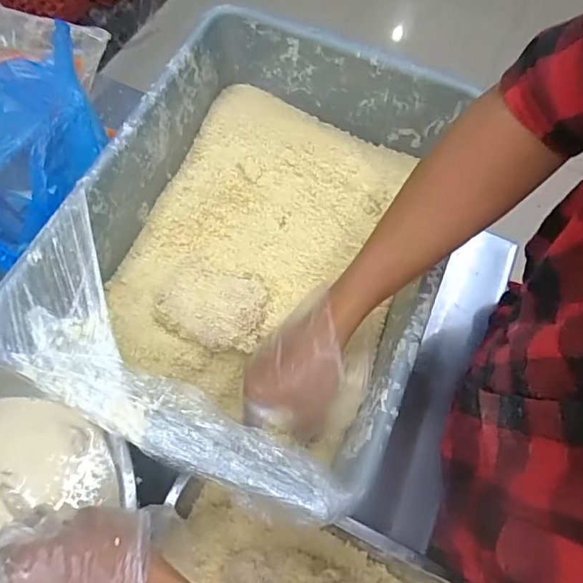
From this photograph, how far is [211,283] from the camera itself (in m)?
0.533

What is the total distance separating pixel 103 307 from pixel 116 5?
6.244ft

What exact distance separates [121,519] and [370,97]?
50.5 cm

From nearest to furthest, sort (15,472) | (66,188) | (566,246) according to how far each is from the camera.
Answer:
(566,246) < (15,472) < (66,188)

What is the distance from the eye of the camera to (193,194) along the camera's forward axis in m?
0.581

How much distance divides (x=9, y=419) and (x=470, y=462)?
422mm

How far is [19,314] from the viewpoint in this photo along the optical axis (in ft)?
1.308

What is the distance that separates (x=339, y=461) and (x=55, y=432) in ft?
0.904

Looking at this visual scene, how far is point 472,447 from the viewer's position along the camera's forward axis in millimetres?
391

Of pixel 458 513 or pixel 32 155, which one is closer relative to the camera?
pixel 458 513

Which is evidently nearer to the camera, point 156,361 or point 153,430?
point 153,430

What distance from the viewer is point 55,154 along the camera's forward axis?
500mm

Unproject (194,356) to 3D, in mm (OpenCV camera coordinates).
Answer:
(-99, 66, 502)

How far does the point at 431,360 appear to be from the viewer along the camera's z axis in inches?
22.80

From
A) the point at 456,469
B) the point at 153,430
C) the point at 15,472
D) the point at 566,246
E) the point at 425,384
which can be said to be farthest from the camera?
the point at 425,384

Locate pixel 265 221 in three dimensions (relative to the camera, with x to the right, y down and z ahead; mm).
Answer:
(-30, -81, 572)

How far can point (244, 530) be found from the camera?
0.464m

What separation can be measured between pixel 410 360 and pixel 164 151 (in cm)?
35.0

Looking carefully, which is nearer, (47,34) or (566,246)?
(566,246)

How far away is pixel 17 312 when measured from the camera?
399 millimetres

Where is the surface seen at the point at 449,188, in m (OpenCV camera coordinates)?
(0.115, -0.075, 0.362)

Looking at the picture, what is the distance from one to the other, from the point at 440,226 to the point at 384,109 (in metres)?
0.273

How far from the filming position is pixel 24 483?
45.3 cm
